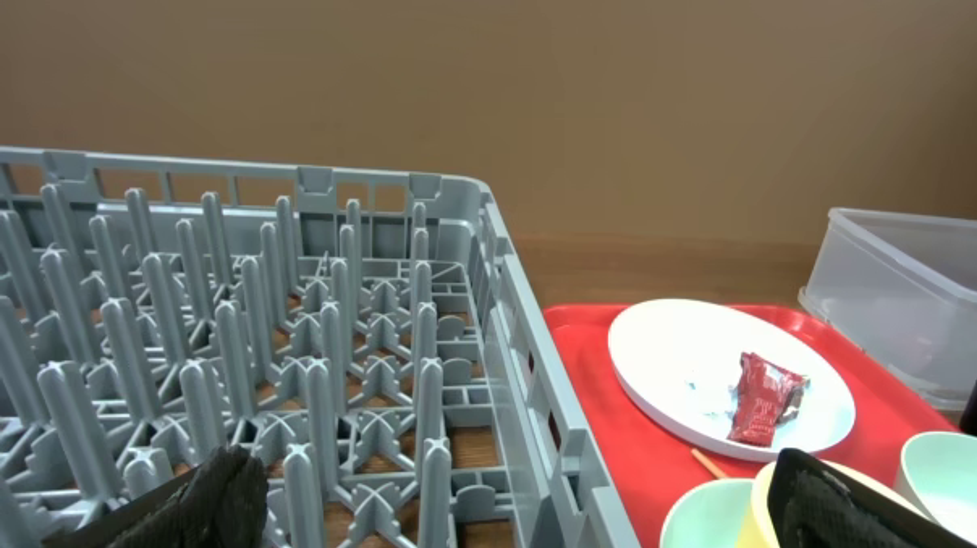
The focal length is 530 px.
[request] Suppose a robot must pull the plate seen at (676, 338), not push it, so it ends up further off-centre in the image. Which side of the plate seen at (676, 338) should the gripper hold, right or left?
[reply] right
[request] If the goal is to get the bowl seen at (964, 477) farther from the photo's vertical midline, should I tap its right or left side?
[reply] left
